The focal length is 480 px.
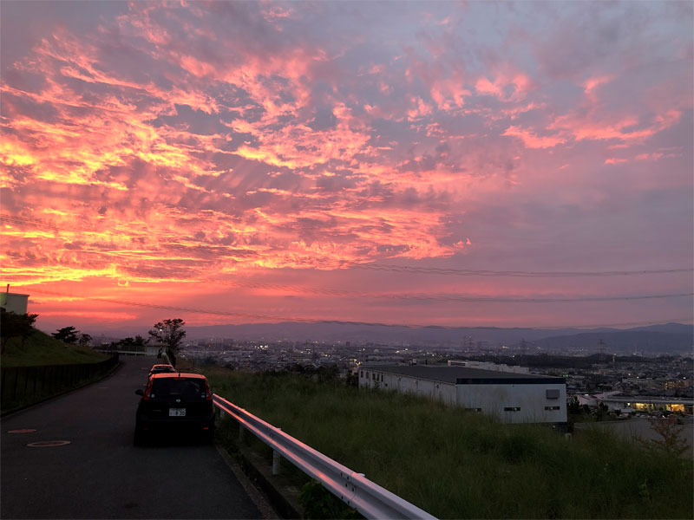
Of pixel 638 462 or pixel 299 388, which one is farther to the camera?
pixel 299 388

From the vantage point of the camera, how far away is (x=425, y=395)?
17375 mm

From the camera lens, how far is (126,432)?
13492 mm

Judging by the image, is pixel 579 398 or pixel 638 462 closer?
pixel 638 462

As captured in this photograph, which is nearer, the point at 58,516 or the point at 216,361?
the point at 58,516

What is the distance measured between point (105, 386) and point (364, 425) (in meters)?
26.5

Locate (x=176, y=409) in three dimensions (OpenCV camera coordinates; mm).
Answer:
(-4086, 3587, 11594)

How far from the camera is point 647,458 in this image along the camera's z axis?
23.5ft

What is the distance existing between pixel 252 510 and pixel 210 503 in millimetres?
680

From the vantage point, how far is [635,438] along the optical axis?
855 cm

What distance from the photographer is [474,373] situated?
65.5 metres

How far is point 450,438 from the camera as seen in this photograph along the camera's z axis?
29.9 ft

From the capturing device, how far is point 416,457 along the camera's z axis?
7.95 m

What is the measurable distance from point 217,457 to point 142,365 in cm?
5814

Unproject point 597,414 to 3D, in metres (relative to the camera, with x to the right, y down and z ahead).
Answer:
(6.02, 3.72, 11.63)

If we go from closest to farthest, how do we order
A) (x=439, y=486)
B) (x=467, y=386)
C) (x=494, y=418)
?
(x=439, y=486) → (x=494, y=418) → (x=467, y=386)

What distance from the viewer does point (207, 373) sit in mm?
38812

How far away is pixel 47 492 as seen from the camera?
7.22m

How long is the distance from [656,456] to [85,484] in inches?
347

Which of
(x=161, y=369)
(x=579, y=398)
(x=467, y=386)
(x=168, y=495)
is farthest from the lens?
(x=579, y=398)

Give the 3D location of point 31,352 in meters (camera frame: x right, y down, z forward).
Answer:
(-37.77, 11.07, 57.94)

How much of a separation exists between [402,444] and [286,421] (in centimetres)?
397

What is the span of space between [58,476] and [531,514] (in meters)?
7.58
